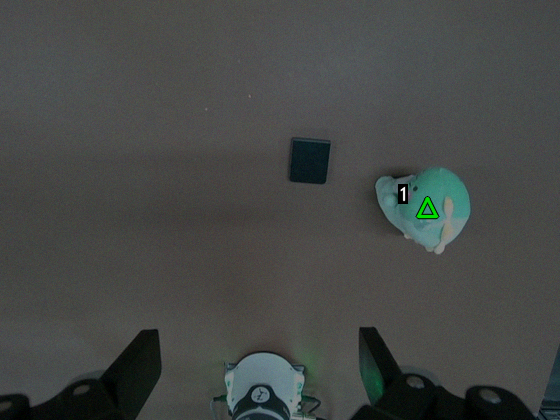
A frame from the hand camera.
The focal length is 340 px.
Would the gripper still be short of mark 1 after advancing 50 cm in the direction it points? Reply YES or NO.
NO
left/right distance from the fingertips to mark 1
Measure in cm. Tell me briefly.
Approximately 22.8 cm right.
